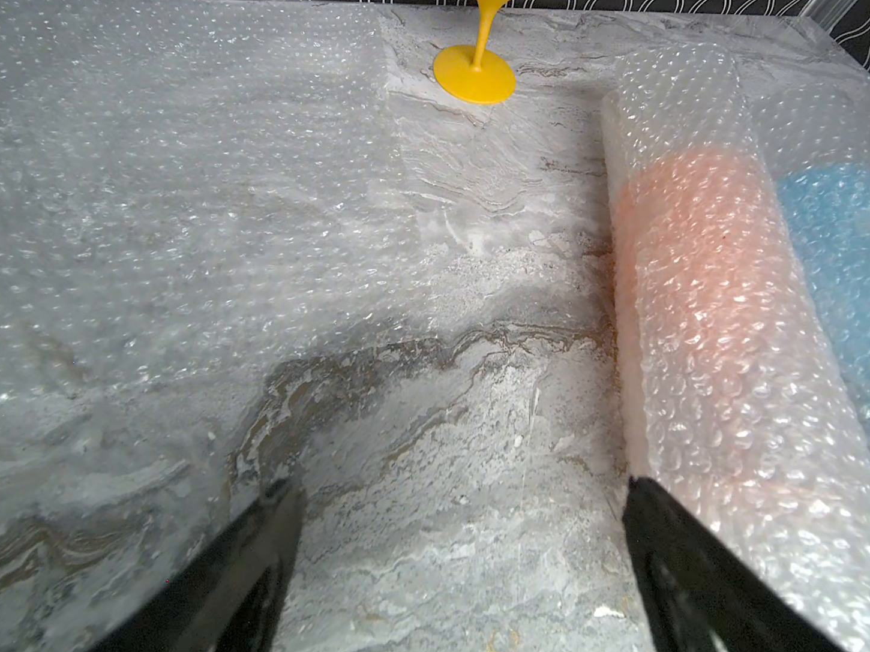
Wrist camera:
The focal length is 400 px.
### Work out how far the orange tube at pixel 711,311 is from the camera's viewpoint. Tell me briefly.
I'd say 199 millimeters.

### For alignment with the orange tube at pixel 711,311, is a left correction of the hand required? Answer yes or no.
no

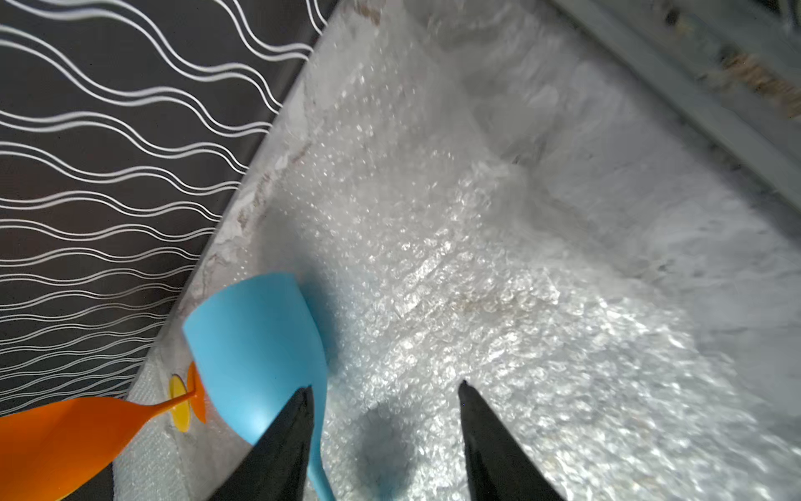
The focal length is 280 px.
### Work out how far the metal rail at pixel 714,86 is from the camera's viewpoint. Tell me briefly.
I'd say 103 millimeters.

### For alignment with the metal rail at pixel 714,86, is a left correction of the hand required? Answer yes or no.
no

